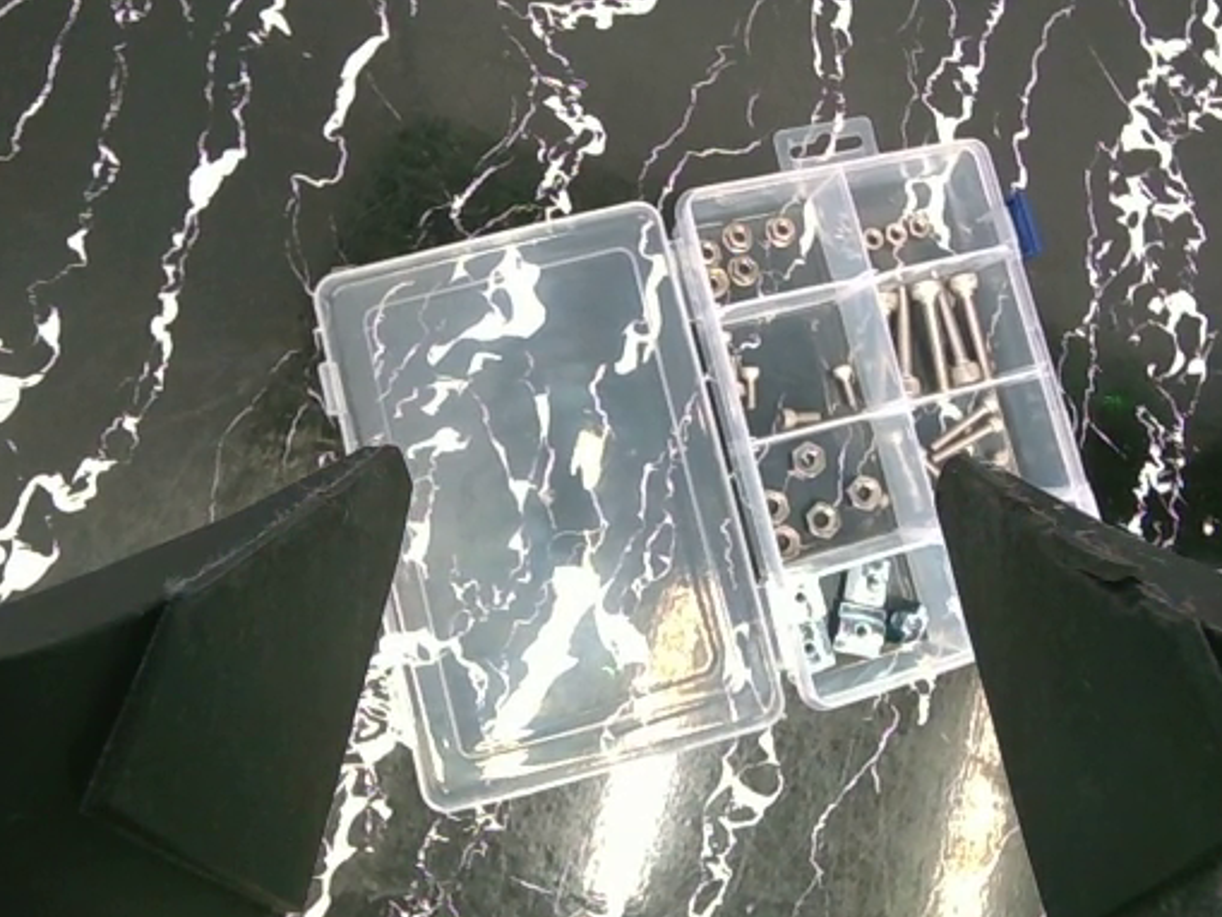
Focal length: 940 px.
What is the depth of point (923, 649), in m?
0.374
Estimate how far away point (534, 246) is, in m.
0.379
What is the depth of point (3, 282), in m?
0.341
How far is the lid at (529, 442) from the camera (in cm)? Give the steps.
True size ≈ 21.1 cm
Opposite edges: (479, 239), (610, 766)
Size in the image = sqrt((610 - 479)^2 + (766 - 239)^2) = 543 px
Depth = focal length * true size / size in the image = 940 * 21.1 / 543 = 36.5 cm
